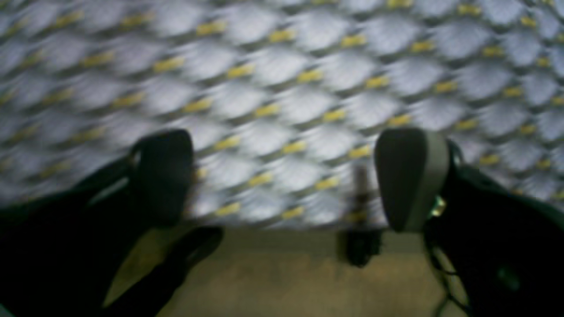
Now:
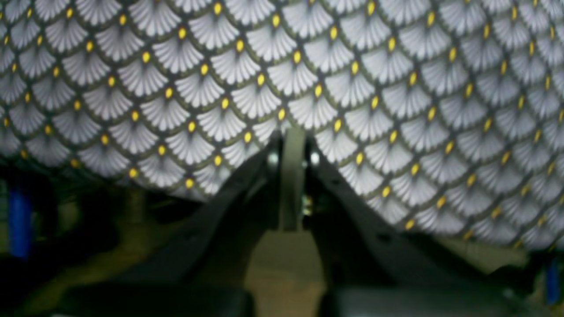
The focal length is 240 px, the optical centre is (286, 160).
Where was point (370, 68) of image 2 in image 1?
[442, 46]
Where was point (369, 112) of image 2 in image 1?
[442, 100]
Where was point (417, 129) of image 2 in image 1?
[496, 114]
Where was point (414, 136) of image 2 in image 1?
[493, 122]
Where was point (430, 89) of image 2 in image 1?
[512, 64]
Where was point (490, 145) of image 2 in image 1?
out of view
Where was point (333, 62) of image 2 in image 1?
[397, 42]
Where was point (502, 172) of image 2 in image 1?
out of view
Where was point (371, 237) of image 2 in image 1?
on the gripper
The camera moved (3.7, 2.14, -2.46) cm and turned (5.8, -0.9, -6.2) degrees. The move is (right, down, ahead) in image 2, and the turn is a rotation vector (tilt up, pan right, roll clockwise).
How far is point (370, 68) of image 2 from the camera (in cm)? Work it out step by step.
Same point in image 1: (442, 46)
Lens distortion: small
Corrected for the turn = (442, 46) rotated by (-5.8, 0.9, 6.2) degrees = (451, 90)
Shift in x = 451 - 370 = 81 px
Pixels from centre = 451 - 286 = 165 px
Depth = (focal length * move right - pixels from centre * move ahead) / shift = (240 * 3.7 - 165 * (-2.46)) / 81 = (888 - (-405.9)) / 81 = 1293.9 / 81 = 16.0 cm
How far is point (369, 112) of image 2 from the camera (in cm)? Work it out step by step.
Same point in image 1: (442, 100)
Lens distortion: small
Corrected for the turn = (442, 100) rotated by (-5.8, 0.9, 6.2) degrees = (449, 142)
Shift in x = 449 - 369 = 80 px
Pixels from centre = 449 - 286 = 163 px
Depth = (focal length * move right - pixels from centre * move ahead) / shift = (240 * 3.7 - 163 * (-2.46)) / 80 = (888 - (-400.98)) / 80 = 1288.98 / 80 = 16.1 cm
